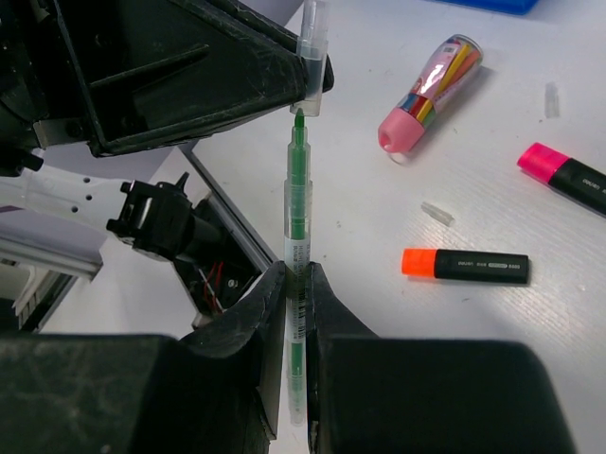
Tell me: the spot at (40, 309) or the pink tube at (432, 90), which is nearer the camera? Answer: pink tube at (432, 90)
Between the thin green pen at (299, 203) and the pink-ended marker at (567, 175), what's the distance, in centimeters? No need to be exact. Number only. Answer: 27
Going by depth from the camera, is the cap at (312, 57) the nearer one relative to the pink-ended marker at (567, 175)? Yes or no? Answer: yes
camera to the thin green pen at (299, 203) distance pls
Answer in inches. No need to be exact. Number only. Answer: 5
